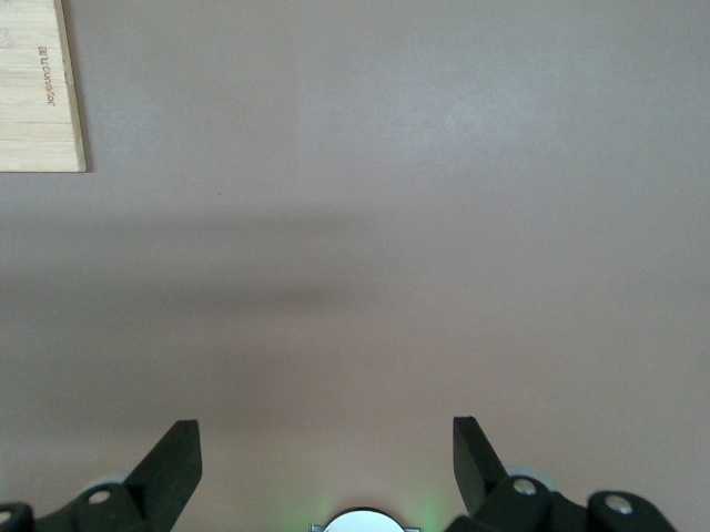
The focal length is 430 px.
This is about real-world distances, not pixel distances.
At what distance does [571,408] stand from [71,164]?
0.796m

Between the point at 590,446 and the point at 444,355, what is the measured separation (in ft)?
0.900

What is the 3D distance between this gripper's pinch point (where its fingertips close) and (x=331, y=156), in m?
0.457

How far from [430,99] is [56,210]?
54.4 cm

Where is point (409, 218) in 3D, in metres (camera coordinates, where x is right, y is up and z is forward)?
(0.071, 0.067, 0.585)

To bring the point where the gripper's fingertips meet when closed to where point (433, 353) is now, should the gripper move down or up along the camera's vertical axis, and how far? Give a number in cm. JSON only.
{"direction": "down", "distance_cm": 6.5}

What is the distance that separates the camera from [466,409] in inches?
25.55

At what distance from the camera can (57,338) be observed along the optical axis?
654mm

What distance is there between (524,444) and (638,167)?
43.2 cm

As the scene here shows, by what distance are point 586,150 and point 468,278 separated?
22.4 centimetres

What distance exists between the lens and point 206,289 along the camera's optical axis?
62.4 centimetres

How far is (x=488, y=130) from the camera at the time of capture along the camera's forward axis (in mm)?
552

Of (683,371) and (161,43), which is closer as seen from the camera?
(161,43)

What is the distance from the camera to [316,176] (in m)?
0.578

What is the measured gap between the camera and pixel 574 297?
0.599m

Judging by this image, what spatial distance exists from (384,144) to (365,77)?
8.7 cm

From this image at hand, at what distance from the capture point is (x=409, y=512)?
0.699m

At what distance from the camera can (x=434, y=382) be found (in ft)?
2.103

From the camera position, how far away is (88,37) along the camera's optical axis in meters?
0.549

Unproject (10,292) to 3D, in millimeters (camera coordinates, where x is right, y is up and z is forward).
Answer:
(-522, -37, 640)

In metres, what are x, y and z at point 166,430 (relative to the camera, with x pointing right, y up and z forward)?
(-0.306, -0.262, 0.684)

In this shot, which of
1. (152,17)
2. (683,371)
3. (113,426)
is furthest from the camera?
(113,426)

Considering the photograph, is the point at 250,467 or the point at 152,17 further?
the point at 250,467

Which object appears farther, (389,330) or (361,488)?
(361,488)

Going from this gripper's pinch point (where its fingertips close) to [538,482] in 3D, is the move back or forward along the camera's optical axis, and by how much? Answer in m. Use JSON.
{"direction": "back", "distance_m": 0.062}

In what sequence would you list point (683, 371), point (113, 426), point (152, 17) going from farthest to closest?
1. point (113, 426)
2. point (683, 371)
3. point (152, 17)

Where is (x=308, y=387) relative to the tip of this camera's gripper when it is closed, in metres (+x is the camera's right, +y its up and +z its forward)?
(-0.063, -0.122, 0.489)
